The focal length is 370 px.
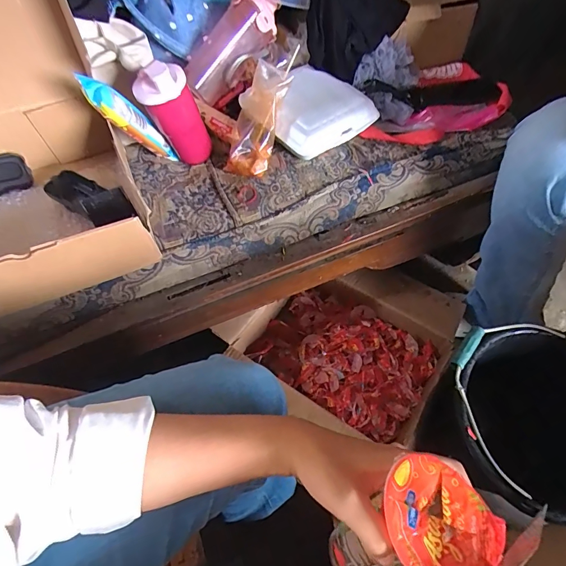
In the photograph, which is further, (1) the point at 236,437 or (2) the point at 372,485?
(1) the point at 236,437

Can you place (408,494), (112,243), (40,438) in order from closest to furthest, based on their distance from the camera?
(408,494)
(40,438)
(112,243)

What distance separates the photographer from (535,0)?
1.055 meters

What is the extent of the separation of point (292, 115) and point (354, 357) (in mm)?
427

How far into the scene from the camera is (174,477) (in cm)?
26.8

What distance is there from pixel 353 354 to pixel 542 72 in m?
1.455

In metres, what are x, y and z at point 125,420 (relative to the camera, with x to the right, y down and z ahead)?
(-0.116, 0.102, 0.277)

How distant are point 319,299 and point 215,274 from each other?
1.042ft

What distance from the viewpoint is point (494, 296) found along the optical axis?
672 mm

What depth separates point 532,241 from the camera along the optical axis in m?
0.548

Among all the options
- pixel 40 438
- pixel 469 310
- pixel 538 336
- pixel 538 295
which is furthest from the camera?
pixel 469 310

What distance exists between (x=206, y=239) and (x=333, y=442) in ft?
1.227

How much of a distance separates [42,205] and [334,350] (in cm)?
52.9

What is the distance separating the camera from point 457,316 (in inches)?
28.77

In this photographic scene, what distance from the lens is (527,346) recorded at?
590 millimetres

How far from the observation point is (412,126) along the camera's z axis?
646 millimetres

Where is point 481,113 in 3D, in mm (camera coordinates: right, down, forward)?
(337, -286, 622)

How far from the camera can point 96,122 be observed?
0.575 meters

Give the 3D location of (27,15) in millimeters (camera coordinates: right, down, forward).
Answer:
(-425, -446, 651)

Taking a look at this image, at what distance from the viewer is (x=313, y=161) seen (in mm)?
626

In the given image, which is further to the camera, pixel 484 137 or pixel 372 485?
pixel 484 137

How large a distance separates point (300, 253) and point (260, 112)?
23.0cm

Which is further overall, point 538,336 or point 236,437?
point 538,336
